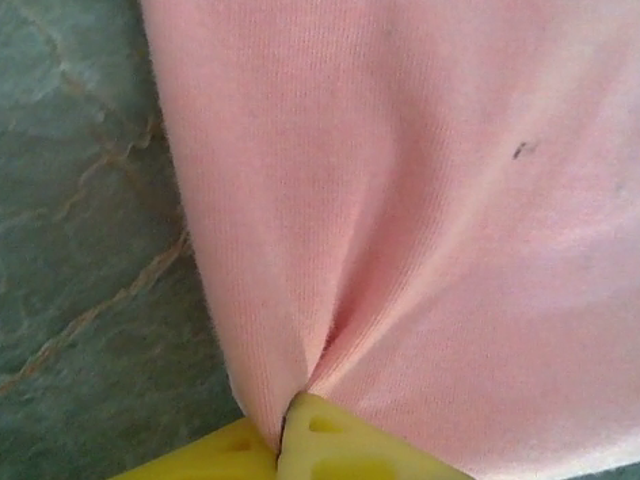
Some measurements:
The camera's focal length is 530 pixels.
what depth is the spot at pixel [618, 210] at around 121 mm
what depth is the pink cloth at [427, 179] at around 96 mm
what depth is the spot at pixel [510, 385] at around 114 mm
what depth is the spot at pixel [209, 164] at around 86 mm
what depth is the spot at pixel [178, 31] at around 82 mm
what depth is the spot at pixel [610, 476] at around 140 mm
